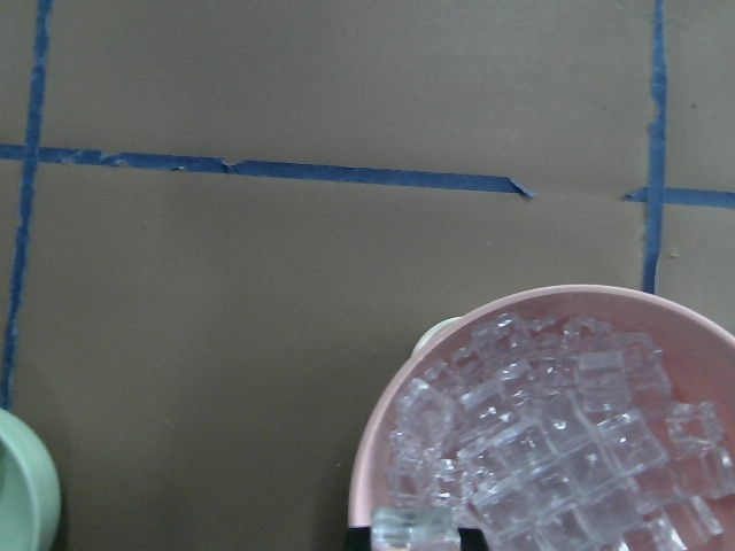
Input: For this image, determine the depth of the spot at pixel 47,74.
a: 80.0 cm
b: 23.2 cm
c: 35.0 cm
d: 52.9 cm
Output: c
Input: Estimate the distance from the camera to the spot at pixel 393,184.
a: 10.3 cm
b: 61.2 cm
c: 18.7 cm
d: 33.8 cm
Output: d
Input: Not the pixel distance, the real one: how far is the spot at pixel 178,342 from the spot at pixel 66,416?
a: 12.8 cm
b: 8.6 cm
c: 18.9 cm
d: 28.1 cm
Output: b
